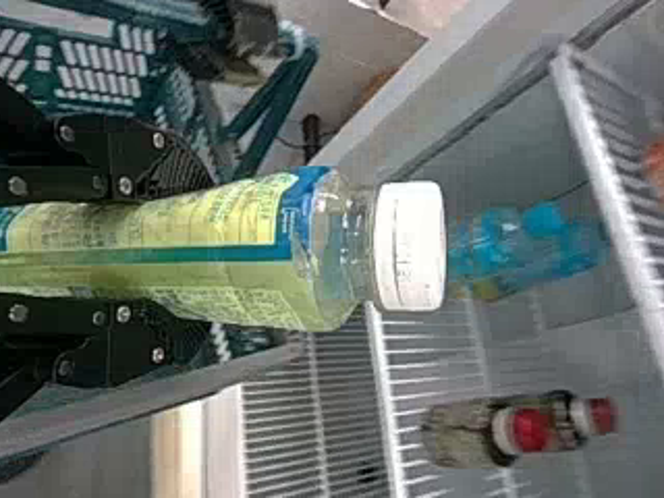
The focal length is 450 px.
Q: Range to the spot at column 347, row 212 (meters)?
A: About 0.138 m
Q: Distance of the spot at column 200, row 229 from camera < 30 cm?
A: Yes
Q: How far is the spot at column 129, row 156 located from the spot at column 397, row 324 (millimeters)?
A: About 457 mm
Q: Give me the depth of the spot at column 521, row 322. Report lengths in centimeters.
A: About 72.2 cm
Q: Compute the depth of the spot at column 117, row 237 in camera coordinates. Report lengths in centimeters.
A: About 15.4 cm
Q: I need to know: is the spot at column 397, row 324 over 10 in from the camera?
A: Yes
